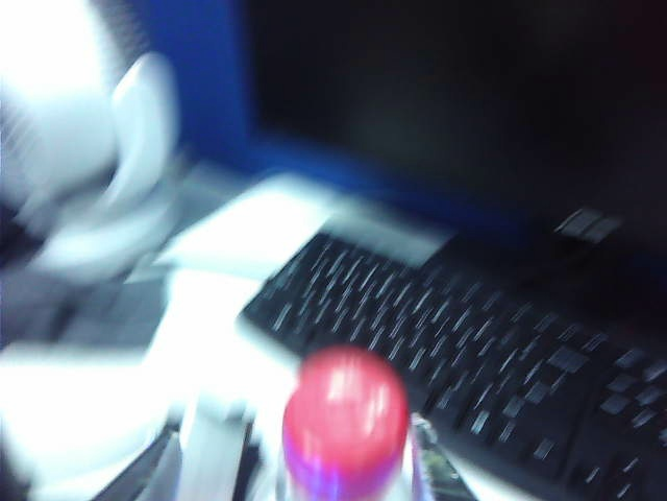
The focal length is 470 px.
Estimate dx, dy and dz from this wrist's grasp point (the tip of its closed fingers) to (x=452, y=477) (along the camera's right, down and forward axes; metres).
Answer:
(0.029, 0.003, -0.013)

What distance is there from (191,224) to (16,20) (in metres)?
0.286

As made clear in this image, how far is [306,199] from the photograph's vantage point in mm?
621

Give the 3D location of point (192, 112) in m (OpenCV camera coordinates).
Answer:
(-0.208, -0.193, 0.672)

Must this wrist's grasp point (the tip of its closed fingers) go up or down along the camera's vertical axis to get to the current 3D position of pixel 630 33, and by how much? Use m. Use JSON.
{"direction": "up", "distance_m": 0.151}

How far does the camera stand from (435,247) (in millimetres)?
530

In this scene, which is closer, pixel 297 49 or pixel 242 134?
pixel 297 49

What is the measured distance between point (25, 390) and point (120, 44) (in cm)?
34.5

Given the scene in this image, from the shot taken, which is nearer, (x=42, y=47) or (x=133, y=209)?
(x=42, y=47)

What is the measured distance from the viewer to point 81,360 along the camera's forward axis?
16.42 inches

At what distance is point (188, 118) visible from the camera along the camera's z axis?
683 mm

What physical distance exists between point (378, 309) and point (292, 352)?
3.31 inches

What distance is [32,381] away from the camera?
0.400m

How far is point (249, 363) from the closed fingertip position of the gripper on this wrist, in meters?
0.329

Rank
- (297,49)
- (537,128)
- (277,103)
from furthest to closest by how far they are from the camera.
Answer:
(277,103) → (297,49) → (537,128)

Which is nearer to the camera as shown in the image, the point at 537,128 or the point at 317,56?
the point at 537,128

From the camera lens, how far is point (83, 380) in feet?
1.313

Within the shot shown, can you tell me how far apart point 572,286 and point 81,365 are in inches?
16.54

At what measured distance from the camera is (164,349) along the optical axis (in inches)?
16.76

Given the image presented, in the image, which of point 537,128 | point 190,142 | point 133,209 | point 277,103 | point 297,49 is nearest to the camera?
point 537,128

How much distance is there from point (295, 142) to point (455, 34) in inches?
6.75

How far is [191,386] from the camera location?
39.4 cm

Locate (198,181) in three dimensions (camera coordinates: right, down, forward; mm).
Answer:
(-216, -104, 728)

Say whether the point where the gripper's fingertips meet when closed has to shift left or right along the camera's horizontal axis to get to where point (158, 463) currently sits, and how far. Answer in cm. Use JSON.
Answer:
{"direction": "left", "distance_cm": 2.3}

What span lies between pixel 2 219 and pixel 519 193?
1.621 ft

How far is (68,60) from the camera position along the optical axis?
0.450m

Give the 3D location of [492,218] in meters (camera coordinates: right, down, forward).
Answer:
(0.162, -0.032, 0.503)
